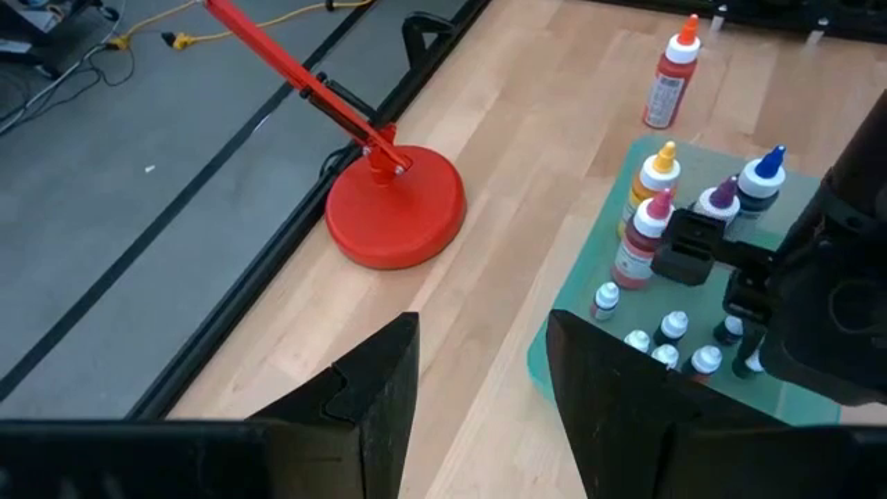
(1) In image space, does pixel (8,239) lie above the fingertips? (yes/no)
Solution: Yes.
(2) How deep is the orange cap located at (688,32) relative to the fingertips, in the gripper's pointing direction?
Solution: 36.7 centimeters.
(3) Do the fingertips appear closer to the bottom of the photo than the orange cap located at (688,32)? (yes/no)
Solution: Yes.
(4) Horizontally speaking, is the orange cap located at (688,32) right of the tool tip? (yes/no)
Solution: Yes.
